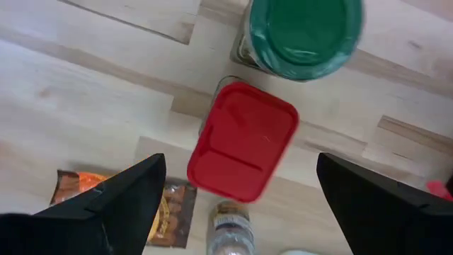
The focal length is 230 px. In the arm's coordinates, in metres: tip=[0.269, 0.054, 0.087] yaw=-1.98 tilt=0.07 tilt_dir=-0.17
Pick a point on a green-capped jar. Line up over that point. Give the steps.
Green-capped jar: at (303, 32)
Spot straight below the gripper: (245, 149)
Offset right in the image ≈ 0.019 m
Offset up in the image ≈ 0.059 m
Image right, in the arm's axes = (cos(yaw), sin(yaw)) = (cos(-1.98), sin(-1.98)) = (-0.398, -0.917)
Image up, in the arm's axes = (-sin(yaw), cos(yaw)) = (0.917, -0.398)
Move = offset right × image right + offset up × image up = 0.019 × (-0.398, -0.917) + 0.059 × (0.917, -0.398) = (0.047, -0.041) m
Target = tip + move = (0.269, 0.054) + (0.047, -0.041) = (0.316, 0.013) m
Length of the move = √(0.047² + (-0.041)²) = 0.062 m
Lined up already (within 0.02 m)? 0.062 ≥ 0.02, so no
